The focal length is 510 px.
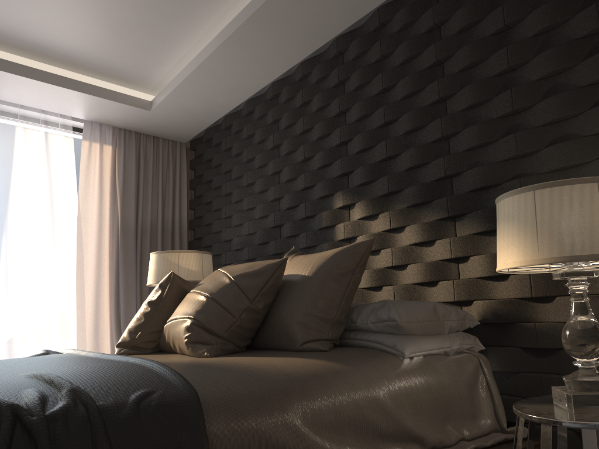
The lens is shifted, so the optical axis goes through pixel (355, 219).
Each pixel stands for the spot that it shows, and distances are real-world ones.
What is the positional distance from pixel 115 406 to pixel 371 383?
0.80m

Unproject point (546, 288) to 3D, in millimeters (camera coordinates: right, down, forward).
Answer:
(753, 273, 2034)

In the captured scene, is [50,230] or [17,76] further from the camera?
[50,230]

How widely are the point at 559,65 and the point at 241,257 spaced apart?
2.84 m

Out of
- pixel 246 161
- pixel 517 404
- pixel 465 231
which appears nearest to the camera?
pixel 517 404

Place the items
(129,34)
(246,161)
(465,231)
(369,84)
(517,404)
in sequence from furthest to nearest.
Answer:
(246,161) > (129,34) > (369,84) > (465,231) > (517,404)

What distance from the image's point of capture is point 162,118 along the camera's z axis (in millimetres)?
4502

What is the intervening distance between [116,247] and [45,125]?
1155 millimetres

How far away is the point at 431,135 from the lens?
2587 millimetres

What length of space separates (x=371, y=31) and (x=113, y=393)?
95.9 inches

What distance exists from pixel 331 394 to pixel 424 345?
53 cm

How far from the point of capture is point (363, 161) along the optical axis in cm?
302

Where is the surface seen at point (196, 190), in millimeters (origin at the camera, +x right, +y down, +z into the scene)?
(-1498, -274, 4840)

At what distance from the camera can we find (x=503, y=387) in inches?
86.0

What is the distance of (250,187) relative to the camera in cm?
411

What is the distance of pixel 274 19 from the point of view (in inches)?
121

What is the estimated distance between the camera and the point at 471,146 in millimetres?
2367

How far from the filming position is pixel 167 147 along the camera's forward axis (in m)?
5.03

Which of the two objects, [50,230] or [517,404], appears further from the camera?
[50,230]

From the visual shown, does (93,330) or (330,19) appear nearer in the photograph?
(330,19)

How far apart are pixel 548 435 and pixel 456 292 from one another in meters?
1.03

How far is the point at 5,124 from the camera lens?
4.03 metres

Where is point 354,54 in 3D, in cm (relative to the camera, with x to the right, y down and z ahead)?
(-1, -100, 311)
